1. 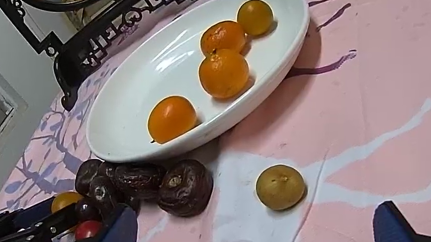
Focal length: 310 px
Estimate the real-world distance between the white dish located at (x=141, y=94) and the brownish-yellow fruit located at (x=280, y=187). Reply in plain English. Around 24.8 cm.
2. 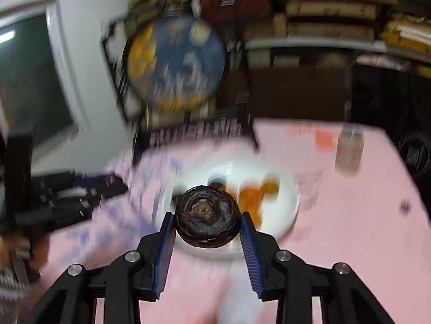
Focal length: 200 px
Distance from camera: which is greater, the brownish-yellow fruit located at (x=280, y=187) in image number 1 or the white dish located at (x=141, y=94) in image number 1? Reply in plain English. The more distant is the white dish.
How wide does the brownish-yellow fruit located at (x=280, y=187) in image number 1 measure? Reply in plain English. About 2.6 cm across.
